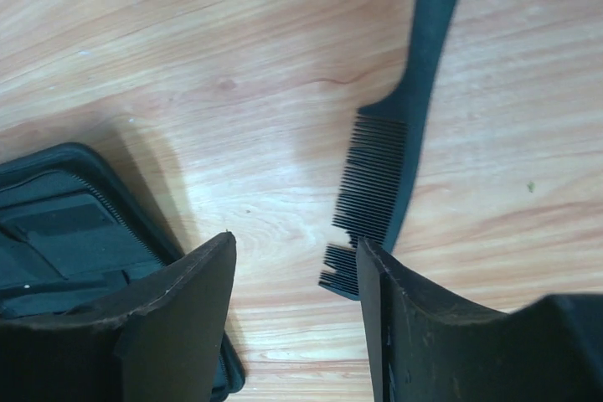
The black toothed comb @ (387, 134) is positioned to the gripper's right.
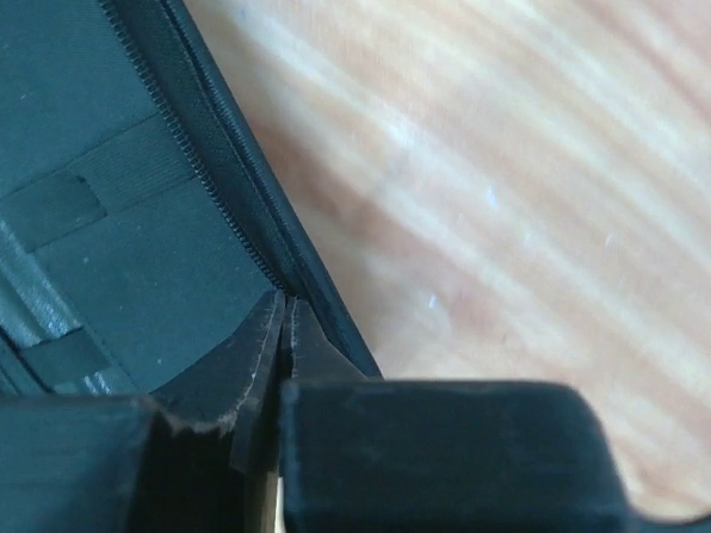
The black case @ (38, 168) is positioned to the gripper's left.
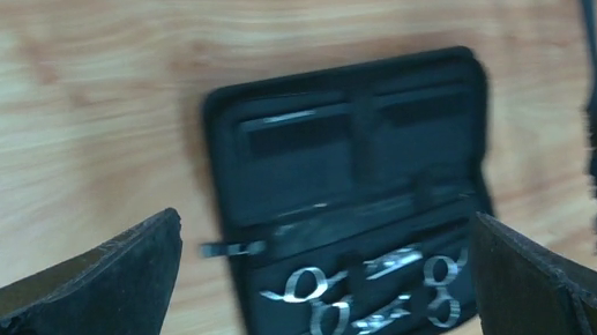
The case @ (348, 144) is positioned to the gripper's right.
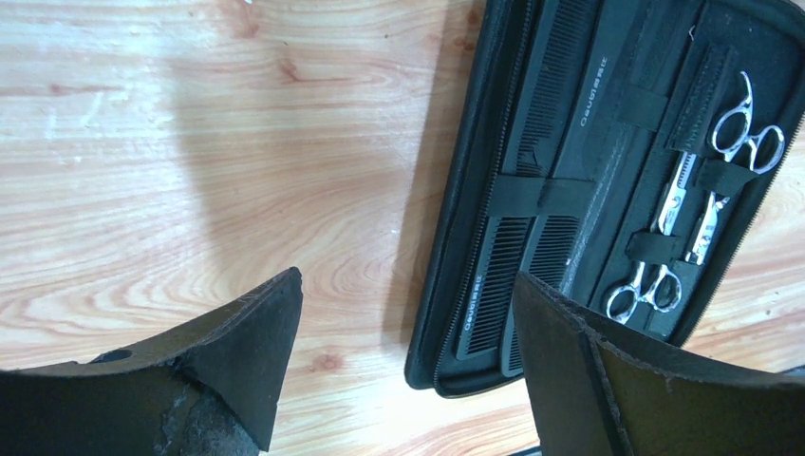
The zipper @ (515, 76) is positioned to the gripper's right.
